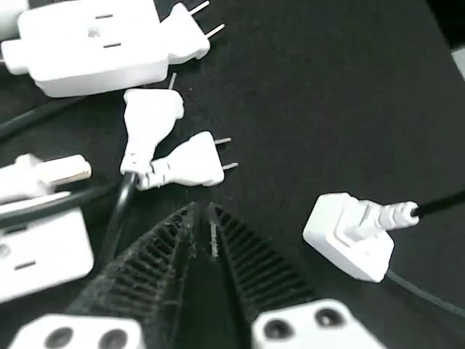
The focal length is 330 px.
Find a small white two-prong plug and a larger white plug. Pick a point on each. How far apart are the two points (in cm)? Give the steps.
Small white two-prong plug: at (187, 43), depth ≈ 14.8 cm
Larger white plug: at (346, 228), depth ≈ 15.7 cm
Offset across the image ≈ 11.2 cm
Depth offset = 15.7 - 14.8 = 0.9 cm
Total distance = √(offset across the image² + depth offset²) = √(11.2² + 0.9²) = 11.2 cm
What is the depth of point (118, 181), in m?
0.134
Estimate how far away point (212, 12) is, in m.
0.168
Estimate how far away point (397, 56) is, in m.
0.227
